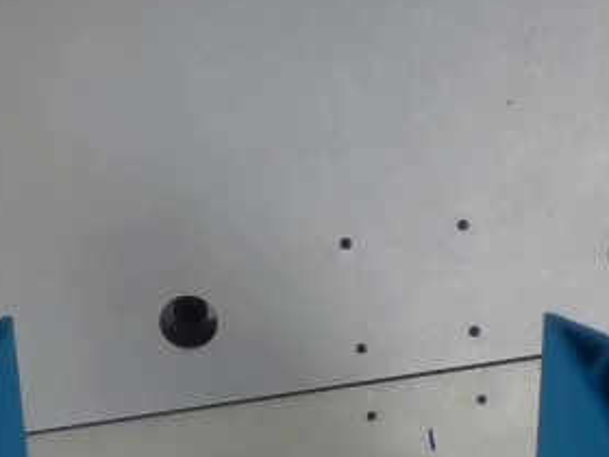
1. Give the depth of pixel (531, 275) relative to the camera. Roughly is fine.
The depth is 41 cm.
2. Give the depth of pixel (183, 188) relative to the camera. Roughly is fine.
The depth is 39 cm.
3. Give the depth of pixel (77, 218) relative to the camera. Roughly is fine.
The depth is 40 cm.
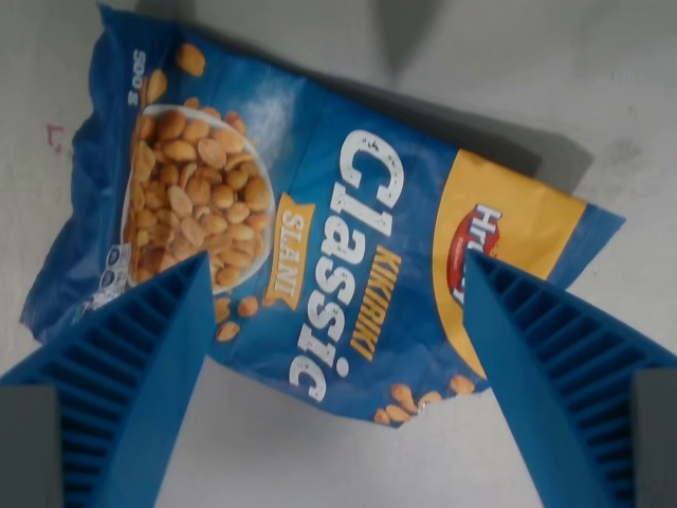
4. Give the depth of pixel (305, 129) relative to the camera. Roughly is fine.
The depth is 26 cm.
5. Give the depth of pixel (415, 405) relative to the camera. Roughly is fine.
The depth is 29 cm.
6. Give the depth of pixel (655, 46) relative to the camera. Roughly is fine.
The depth is 26 cm.
